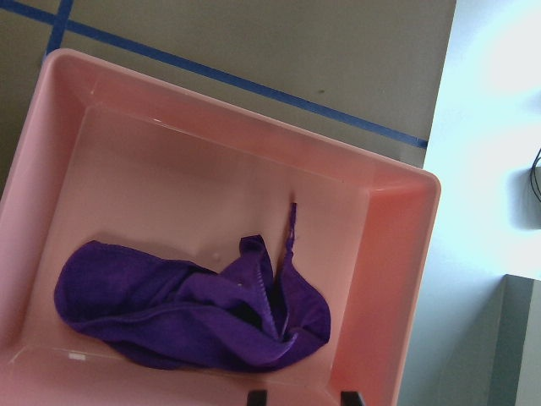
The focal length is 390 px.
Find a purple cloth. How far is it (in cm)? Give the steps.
Location: (186, 309)
Opposite edges: (71, 327), (308, 282)
Apparent span = sqrt((308 - 71)**2 + (327 - 282)**2) = 241 px
Actual span ~ 22.7 cm
Distance = focal length * actual span / apparent span = 390 * 22.7 / 241 = 36.7 cm
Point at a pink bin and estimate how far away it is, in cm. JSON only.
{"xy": [384, 280], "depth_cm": 38.4}
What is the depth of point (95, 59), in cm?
26.9
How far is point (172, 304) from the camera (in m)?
0.36
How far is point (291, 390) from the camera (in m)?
0.40
